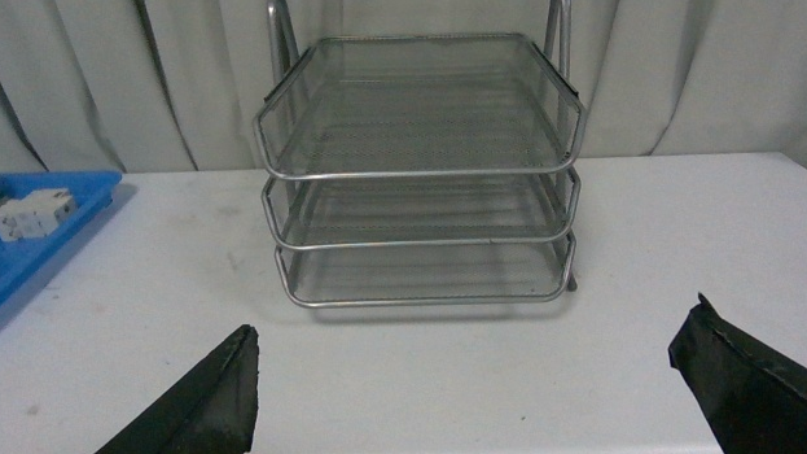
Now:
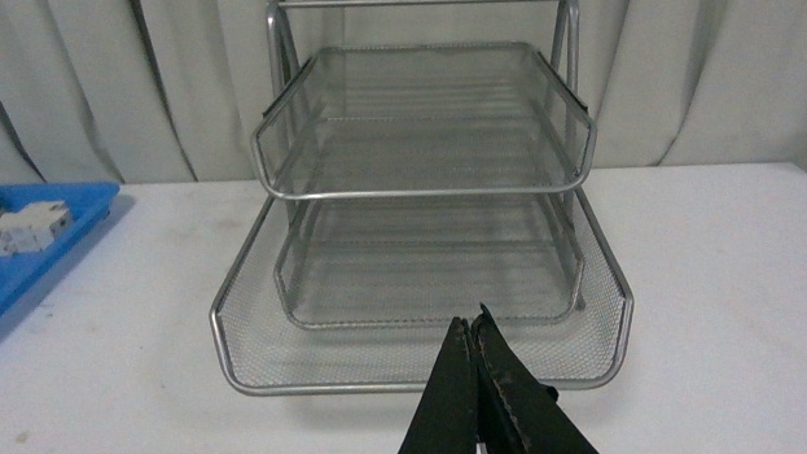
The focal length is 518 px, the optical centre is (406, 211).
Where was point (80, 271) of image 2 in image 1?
[85, 255]
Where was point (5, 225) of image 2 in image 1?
[11, 211]
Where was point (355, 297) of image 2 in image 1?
[353, 279]
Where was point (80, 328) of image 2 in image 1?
[86, 309]
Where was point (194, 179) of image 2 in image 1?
[195, 168]
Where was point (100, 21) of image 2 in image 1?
[103, 10]
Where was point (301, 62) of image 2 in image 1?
[300, 52]
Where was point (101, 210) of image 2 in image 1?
[103, 198]
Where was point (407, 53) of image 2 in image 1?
[404, 44]
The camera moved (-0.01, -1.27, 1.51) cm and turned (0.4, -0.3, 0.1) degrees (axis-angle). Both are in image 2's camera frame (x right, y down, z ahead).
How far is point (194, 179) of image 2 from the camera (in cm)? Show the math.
In image 1: (195, 168)
Lens distortion: small
Without the rotation = (195, 168) rotated by (-0.4, 0.3, -0.1) degrees = (198, 172)
Parallax in y = 172 - 179 = -7 px, too small to triangulate
Estimated depth ≈ 75.6 cm
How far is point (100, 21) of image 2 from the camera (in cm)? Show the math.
In image 1: (103, 10)
Lens distortion: small
Without the rotation = (103, 10) rotated by (-0.4, 0.3, -0.1) degrees = (107, 15)
Parallax in x = 107 - 100 = 7 px, too small to triangulate
Estimated depth ≈ 60.4 cm
